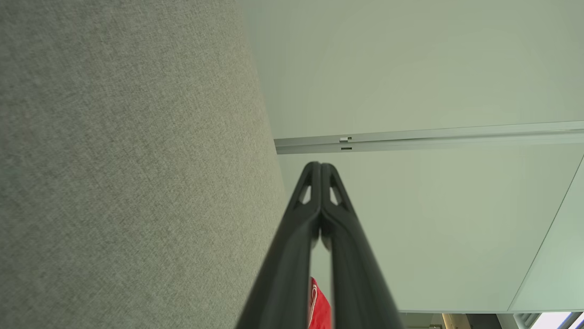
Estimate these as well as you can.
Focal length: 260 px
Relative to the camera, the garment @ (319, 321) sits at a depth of 54.0 cm.
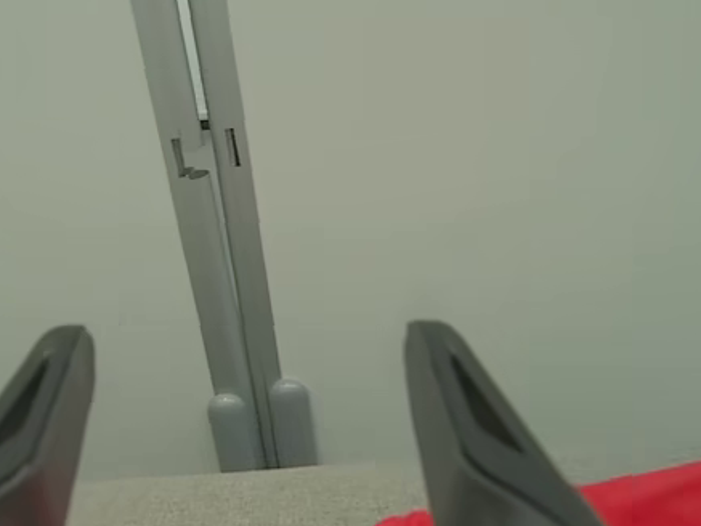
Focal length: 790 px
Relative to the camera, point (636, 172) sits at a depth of 57.7 cm.
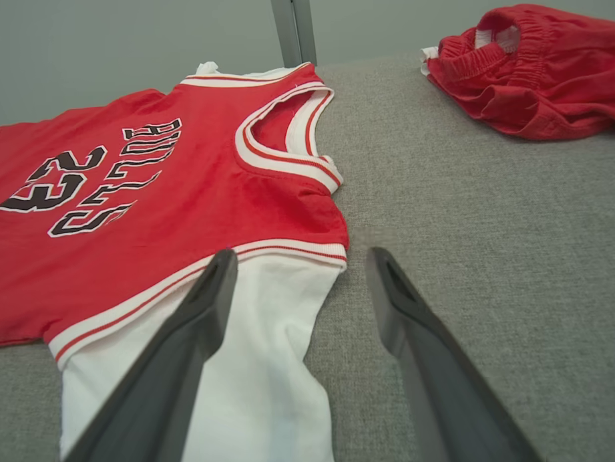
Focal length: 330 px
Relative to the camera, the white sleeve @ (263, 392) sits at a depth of 13.0 cm.
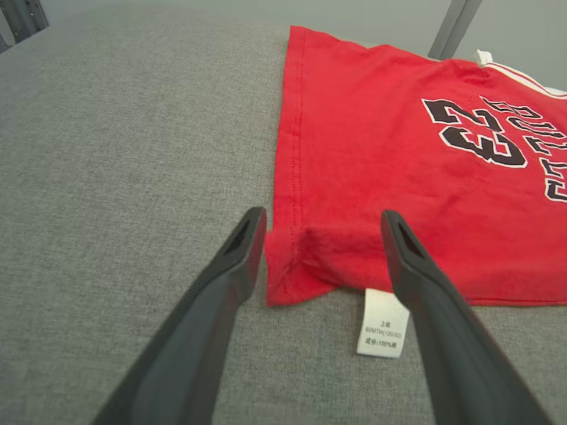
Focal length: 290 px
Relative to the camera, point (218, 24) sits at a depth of 33.1 cm.
